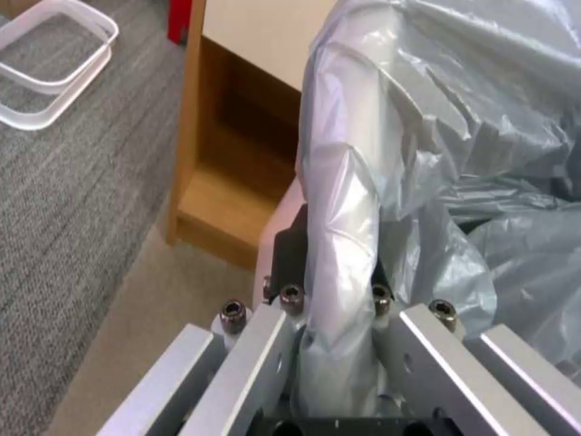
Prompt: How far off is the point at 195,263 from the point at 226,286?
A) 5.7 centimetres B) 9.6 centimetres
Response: A

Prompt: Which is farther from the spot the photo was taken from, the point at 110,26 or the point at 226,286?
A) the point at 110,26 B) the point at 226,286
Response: A

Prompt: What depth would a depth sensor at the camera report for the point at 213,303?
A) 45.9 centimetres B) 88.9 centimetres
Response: A

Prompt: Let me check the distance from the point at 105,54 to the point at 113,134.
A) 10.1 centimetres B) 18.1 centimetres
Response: B

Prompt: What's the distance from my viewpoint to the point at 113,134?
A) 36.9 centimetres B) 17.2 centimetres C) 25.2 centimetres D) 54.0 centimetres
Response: D

